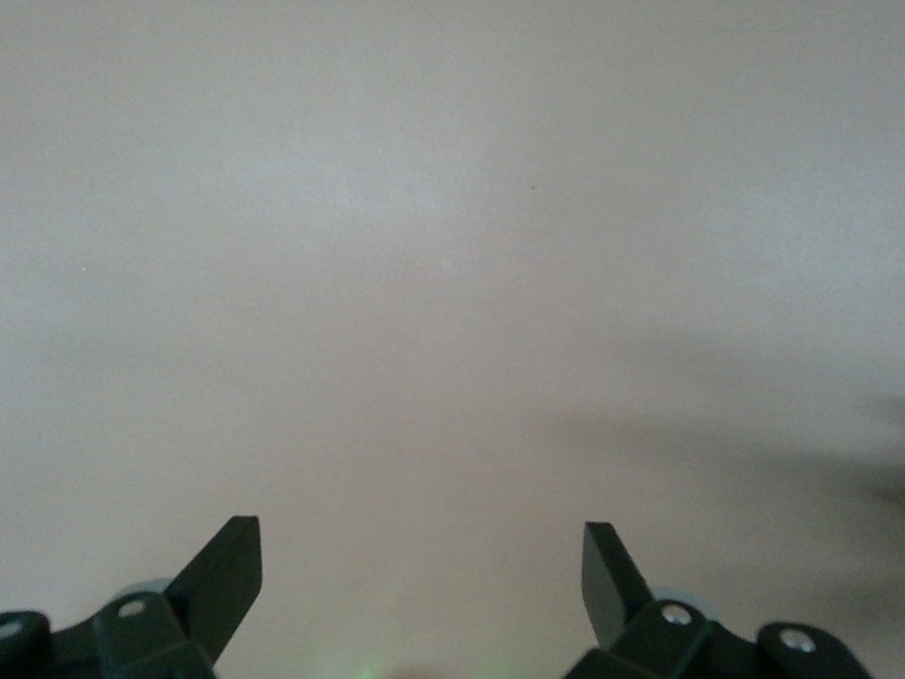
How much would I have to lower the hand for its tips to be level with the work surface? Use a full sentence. To bring its tips level with the work surface, the hand must descend 44.6 centimeters.
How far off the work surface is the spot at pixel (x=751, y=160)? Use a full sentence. The spot at pixel (x=751, y=160) is 0.0 centimeters above the work surface.
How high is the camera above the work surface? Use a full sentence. The camera is 59.5 centimeters above the work surface.
